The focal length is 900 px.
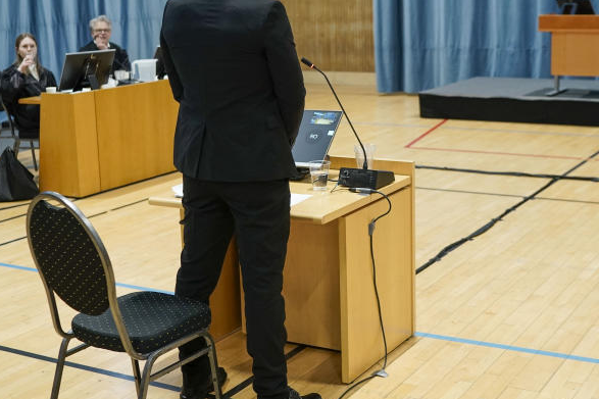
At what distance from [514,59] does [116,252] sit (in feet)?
24.2

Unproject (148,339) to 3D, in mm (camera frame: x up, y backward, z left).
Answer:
(-420, -2747, 454)

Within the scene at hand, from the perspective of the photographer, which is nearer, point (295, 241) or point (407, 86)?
point (295, 241)

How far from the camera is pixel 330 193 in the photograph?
3388mm

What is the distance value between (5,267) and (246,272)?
2.53 m

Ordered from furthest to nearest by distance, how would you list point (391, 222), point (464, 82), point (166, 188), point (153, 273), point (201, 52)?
point (464, 82) → point (166, 188) → point (153, 273) → point (391, 222) → point (201, 52)

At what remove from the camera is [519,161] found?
7.31 meters

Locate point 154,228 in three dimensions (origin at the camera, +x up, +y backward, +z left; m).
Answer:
(-0.18, -5.71, 0.91)

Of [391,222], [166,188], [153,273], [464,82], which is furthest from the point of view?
[464,82]

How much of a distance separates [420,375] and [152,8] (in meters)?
9.85

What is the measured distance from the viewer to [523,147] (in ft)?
26.0

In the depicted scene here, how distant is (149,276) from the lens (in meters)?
4.75

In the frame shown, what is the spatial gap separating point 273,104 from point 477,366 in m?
1.38

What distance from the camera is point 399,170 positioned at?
363 centimetres

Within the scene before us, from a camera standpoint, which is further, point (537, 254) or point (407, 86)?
point (407, 86)

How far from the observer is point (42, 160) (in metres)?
6.68

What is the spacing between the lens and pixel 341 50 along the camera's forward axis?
1288cm

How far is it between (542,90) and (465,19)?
2.09 meters

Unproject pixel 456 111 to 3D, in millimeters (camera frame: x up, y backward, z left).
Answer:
(941, -9595, -1685)

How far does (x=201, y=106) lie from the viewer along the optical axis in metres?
2.83

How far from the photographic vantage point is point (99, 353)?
3.83 meters

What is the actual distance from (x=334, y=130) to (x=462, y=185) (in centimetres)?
316

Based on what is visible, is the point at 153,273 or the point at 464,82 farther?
the point at 464,82
